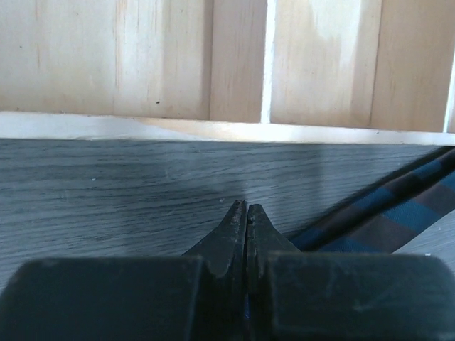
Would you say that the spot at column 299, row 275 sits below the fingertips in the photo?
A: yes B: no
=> A
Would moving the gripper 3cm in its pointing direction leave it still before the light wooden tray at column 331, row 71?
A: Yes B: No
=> A
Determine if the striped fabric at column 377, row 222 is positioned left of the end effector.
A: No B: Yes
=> A
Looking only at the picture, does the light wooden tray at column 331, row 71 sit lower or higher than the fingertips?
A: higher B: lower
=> A
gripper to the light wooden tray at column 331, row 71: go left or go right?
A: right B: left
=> A
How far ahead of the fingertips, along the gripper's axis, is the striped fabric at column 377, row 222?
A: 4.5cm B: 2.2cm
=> B
